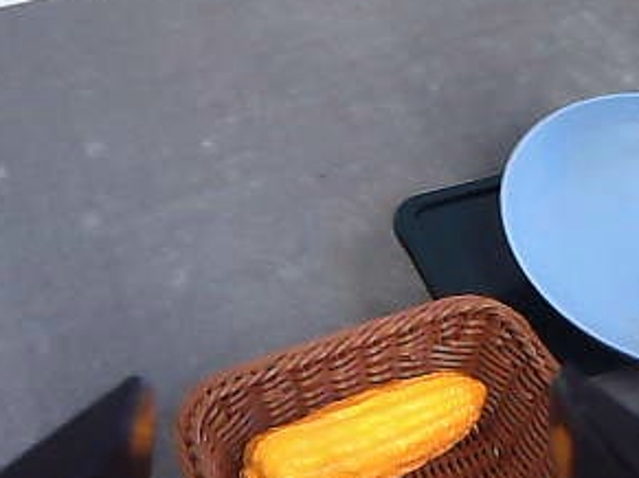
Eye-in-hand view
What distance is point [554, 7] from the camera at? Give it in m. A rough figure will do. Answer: 0.85
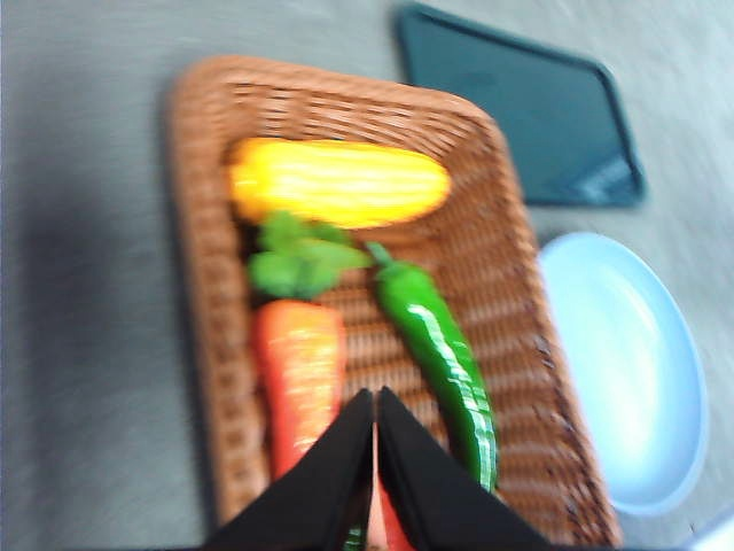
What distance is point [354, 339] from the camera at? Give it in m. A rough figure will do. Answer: 0.29
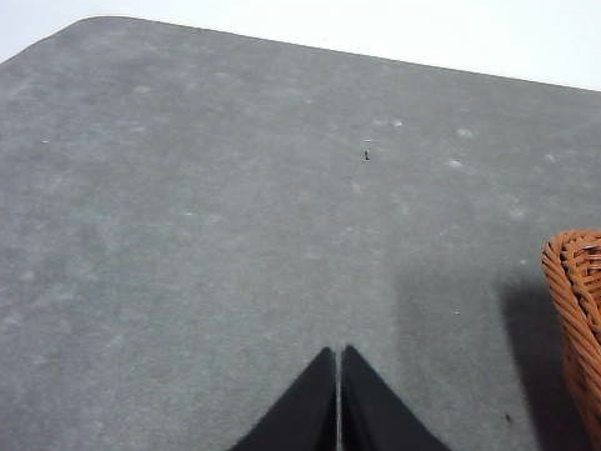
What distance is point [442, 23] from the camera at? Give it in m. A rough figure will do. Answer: 0.69
